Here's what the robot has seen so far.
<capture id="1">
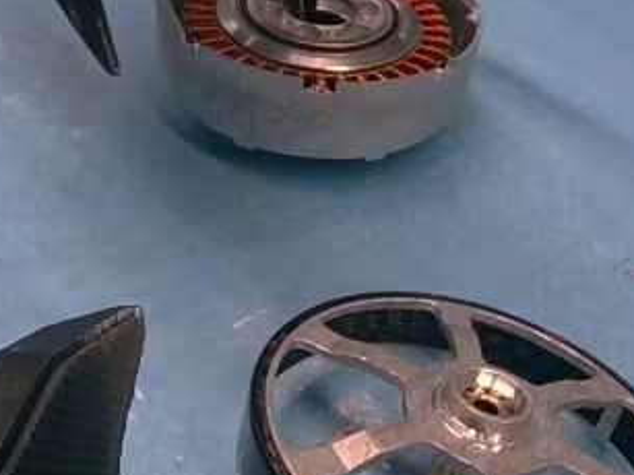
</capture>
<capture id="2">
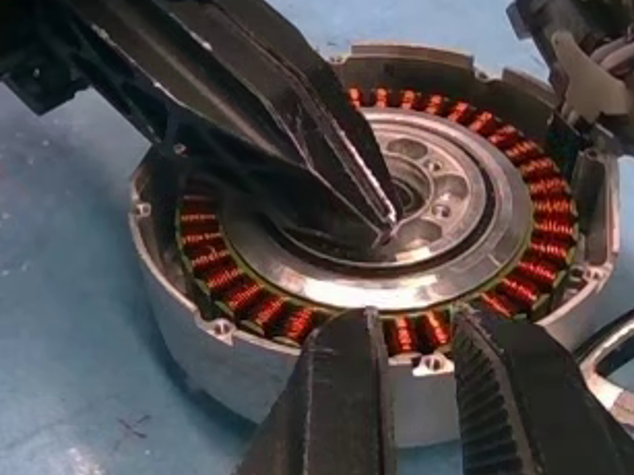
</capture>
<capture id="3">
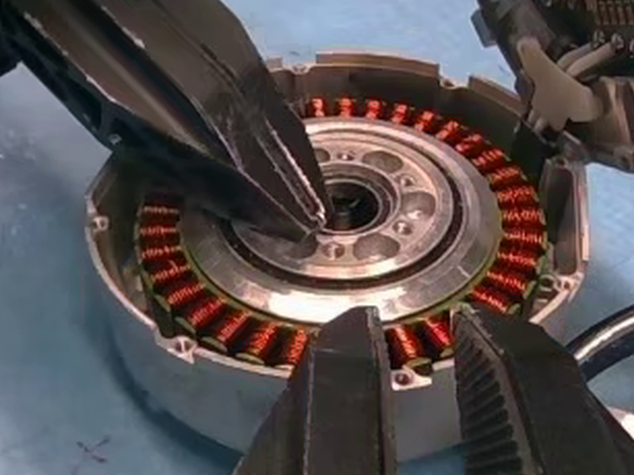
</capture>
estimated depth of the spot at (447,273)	148 millimetres.
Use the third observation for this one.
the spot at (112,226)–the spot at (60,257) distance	47 millimetres.
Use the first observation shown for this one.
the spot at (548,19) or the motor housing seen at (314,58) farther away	The spot at (548,19).
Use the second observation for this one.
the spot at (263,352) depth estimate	135 millimetres.
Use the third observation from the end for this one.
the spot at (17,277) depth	203 millimetres.
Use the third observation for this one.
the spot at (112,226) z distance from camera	153 millimetres.
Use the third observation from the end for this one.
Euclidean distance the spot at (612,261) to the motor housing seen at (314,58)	105 millimetres.
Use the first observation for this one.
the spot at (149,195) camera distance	229 millimetres.
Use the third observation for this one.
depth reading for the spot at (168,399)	145 millimetres.
